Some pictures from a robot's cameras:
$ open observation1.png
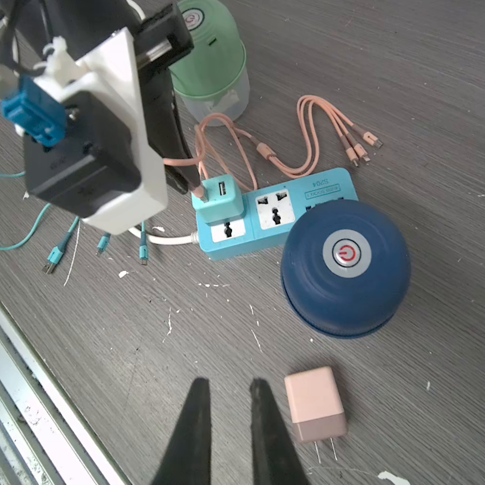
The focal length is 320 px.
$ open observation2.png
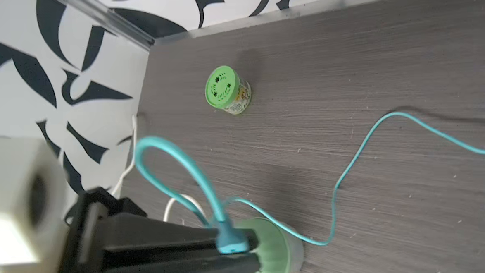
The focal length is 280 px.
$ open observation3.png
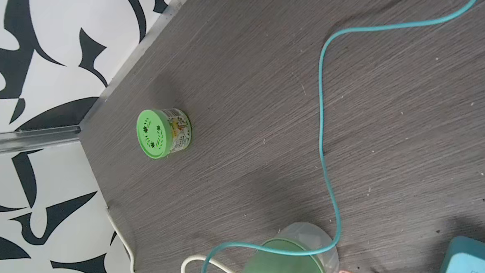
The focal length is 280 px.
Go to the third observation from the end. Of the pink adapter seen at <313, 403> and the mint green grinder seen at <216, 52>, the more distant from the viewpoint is the mint green grinder.
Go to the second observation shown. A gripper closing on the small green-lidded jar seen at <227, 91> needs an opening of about 83 mm.
